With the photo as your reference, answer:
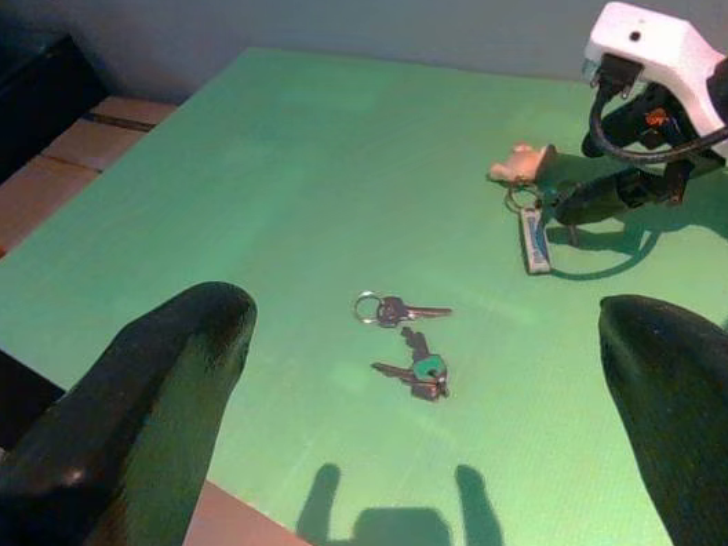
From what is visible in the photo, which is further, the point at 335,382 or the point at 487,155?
the point at 487,155

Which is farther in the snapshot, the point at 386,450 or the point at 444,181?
the point at 444,181

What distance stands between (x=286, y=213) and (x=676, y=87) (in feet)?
0.990

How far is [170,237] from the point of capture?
1.601 ft

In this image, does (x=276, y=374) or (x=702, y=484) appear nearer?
(x=702, y=484)

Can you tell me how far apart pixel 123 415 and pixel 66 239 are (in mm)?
522

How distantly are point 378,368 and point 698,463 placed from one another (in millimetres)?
291

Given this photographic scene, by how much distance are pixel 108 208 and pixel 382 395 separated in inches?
13.65

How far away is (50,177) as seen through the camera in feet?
2.624

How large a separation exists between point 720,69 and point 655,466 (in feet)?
0.910

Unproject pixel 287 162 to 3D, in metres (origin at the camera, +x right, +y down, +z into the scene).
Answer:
(-0.071, -0.103, 0.523)

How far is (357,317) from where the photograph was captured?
0.385m

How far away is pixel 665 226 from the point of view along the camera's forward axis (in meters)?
0.382

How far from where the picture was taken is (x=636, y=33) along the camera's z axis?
0.943ft

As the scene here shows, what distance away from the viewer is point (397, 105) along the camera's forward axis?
0.543 meters

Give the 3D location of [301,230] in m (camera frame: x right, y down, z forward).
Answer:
(-0.051, -0.033, 0.457)

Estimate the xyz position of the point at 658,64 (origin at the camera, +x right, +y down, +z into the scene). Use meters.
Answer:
(0.148, -0.105, 0.278)

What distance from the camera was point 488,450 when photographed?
1.018 ft

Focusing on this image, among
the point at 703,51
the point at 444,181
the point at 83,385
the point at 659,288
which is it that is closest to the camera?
the point at 83,385

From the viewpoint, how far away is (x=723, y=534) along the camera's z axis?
6.5 centimetres

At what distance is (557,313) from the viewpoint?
1.170 feet

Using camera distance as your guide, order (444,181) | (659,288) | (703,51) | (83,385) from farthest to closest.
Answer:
(444,181)
(659,288)
(703,51)
(83,385)

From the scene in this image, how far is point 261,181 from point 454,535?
34.4 centimetres
